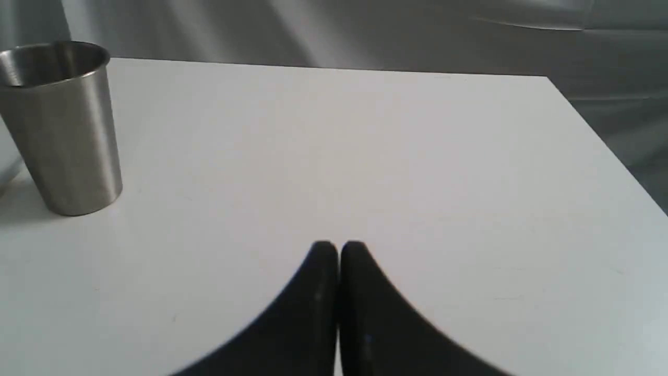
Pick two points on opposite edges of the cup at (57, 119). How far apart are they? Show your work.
Physical size ≈ 14.1 cm
Endpoints: (50, 43), (67, 215)
Apparent size = √((67 - 50)² + (215 - 43)²) = 173 px
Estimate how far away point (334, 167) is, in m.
0.48
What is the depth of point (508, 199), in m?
0.46
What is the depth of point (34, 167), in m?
0.35
